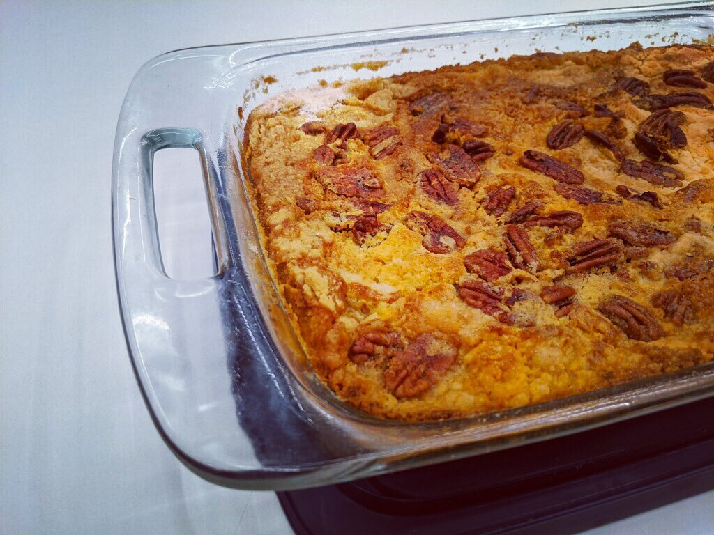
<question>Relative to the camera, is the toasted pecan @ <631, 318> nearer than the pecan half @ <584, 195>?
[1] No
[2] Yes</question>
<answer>2</answer>
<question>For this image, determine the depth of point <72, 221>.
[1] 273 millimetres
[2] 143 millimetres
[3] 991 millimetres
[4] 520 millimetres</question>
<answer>4</answer>
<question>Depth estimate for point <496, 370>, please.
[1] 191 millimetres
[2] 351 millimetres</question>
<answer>2</answer>
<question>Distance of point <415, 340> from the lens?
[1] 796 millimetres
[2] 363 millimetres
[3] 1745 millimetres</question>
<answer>2</answer>
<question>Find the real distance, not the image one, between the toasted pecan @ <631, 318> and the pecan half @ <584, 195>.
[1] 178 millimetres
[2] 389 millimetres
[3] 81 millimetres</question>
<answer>3</answer>
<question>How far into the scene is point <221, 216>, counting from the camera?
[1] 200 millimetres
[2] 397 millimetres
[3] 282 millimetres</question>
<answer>2</answer>
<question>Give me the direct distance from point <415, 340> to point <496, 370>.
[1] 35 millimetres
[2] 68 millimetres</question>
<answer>1</answer>
